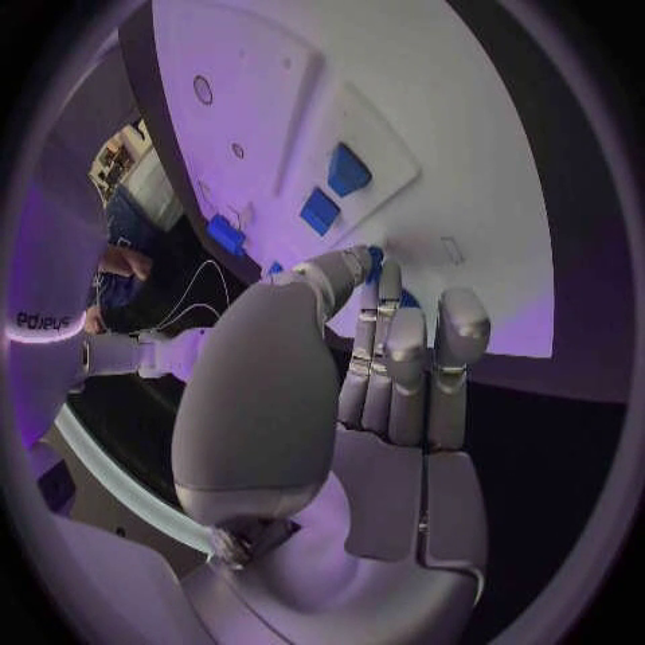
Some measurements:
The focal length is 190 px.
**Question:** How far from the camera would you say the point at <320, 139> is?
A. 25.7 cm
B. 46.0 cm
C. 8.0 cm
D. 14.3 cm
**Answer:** C. 8.0 cm

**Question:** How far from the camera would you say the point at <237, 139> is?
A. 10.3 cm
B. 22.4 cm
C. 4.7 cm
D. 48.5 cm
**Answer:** A. 10.3 cm

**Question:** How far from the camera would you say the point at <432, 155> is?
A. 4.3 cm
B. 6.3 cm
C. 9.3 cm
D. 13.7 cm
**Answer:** B. 6.3 cm

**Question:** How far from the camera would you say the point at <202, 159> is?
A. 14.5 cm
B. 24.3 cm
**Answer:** A. 14.5 cm

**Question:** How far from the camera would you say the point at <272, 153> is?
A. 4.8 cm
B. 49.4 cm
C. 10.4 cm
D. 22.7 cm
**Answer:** C. 10.4 cm

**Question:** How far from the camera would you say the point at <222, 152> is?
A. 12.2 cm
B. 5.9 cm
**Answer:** A. 12.2 cm

